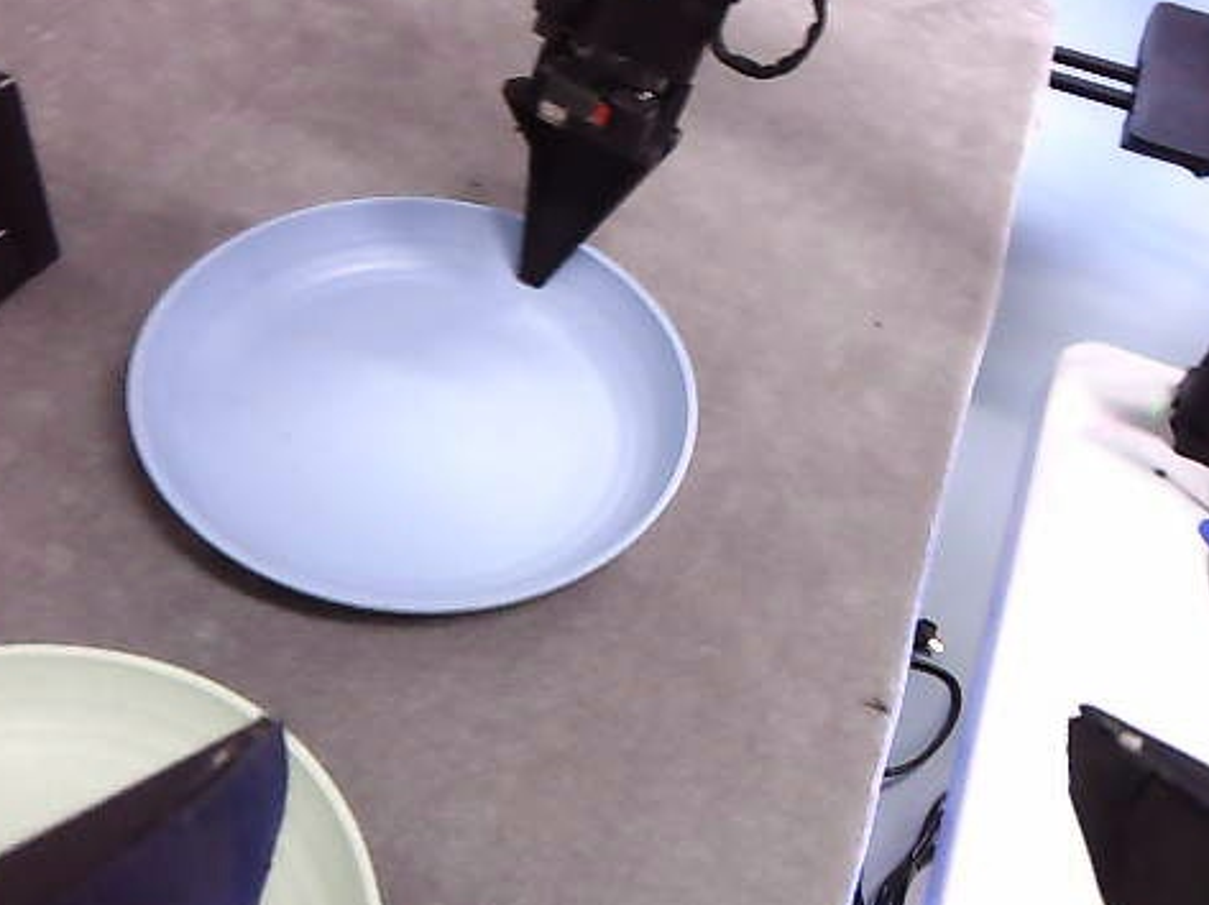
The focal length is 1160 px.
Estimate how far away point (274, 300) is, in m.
0.462
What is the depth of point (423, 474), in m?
0.427
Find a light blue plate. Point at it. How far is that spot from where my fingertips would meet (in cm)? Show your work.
Where the fingertips would meet: at (678, 750), depth: about 13.3 cm
Light blue plate: at (400, 430), depth: about 43.8 cm
Forward = object depth - fingertip depth = 43.8 - 13.3 = 30.5 cm
Right of the fingertips: about -10.5 cm
Down from the fingertips: about -5.9 cm
Straight-line distance = sqrt(forward^2 + right^2 + down^2) = sqrt(30.5^2 + (-10.5)^2 + (-5.9)^2) = 32.8 cm
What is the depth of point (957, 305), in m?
0.554
